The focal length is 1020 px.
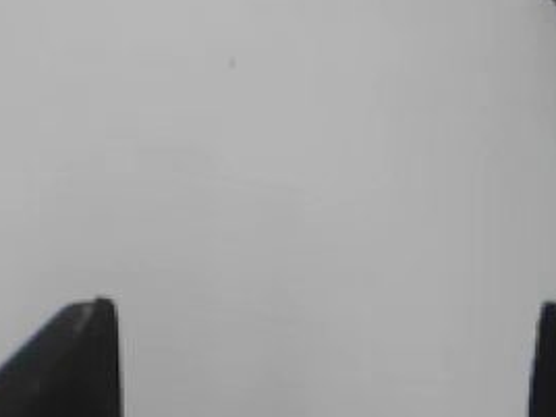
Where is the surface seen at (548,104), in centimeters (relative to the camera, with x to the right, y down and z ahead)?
(12.1, -4.6, 45.1)

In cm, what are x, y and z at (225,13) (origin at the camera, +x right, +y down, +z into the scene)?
(-2.5, -9.3, 48.2)

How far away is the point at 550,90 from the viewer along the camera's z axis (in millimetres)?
456

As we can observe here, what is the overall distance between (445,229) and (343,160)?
0.053 metres

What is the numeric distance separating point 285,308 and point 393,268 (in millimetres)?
46

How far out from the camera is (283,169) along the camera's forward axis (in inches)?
16.91

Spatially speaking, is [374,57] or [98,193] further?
[374,57]

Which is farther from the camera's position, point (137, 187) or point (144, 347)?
point (137, 187)

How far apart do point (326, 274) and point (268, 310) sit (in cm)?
2.7

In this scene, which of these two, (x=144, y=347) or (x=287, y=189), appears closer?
(x=144, y=347)

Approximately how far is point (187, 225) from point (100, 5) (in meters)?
0.135

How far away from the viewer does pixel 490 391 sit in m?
0.374

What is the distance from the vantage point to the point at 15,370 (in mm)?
101

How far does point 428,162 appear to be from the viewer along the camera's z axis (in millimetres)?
432

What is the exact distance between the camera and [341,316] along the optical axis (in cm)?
39.0

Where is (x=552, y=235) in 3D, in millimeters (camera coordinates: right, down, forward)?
(111, 11, 412)

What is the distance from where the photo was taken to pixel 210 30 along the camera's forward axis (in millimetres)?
475

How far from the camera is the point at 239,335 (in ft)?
1.264

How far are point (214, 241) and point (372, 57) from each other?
12.3 centimetres

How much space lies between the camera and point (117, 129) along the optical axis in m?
0.441

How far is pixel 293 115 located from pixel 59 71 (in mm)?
109
